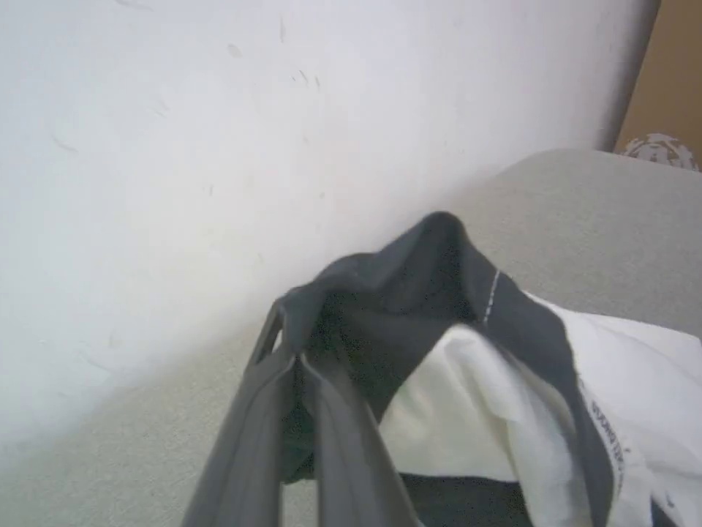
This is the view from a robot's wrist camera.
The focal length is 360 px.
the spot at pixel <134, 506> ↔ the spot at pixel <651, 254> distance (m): 0.503
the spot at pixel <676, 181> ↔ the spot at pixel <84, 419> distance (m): 0.725
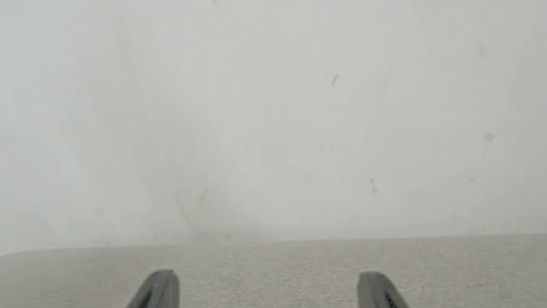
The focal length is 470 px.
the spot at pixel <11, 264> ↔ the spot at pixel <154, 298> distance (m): 0.520
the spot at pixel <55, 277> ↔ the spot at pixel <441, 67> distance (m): 0.434
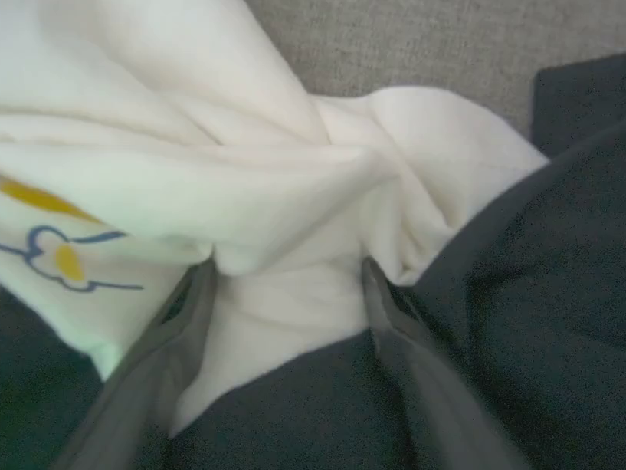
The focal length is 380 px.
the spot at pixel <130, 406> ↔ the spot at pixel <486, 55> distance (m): 0.127
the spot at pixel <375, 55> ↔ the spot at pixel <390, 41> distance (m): 0.007
